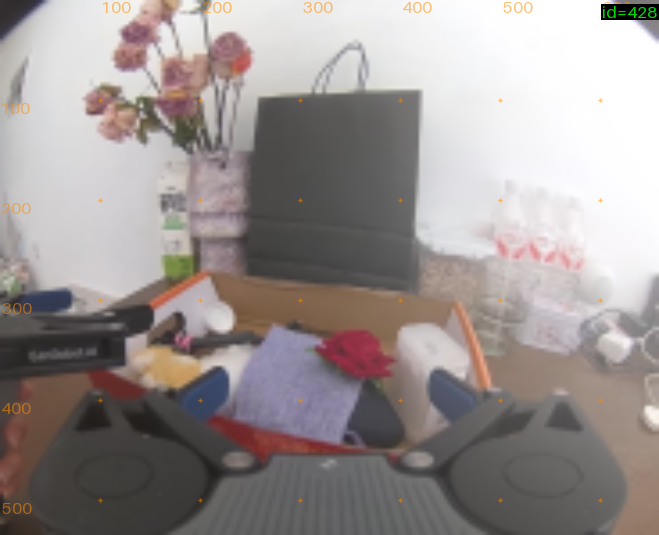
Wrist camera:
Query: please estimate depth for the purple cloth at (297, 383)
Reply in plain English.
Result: The estimated depth of the purple cloth at (297, 383) from the camera is 23.6 cm.
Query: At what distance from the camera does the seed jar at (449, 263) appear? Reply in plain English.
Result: From the lens, the seed jar at (449, 263) is about 40.1 cm away.
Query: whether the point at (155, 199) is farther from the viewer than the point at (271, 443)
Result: yes
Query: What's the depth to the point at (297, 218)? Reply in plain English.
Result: The z-distance from the camera to the point at (297, 218) is 44.5 cm.
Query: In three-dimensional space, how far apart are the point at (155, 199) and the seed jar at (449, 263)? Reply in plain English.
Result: A straight line from the point at (155, 199) to the seed jar at (449, 263) would be 66.8 cm long.
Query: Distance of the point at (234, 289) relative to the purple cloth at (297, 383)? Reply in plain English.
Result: In the real scene, the purple cloth at (297, 383) and the point at (234, 289) are separated by 20.9 cm, point to point.
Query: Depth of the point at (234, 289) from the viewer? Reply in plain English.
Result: In this image, the depth of the point at (234, 289) is roughly 40.0 cm.
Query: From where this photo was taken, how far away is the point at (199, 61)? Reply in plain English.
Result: The photo places the point at (199, 61) at a depth of 31.1 cm.
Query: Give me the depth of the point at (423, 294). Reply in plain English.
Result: The depth of the point at (423, 294) is 43.0 cm.
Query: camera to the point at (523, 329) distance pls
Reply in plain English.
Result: The distance between the lens and the point at (523, 329) is 37.9 cm.
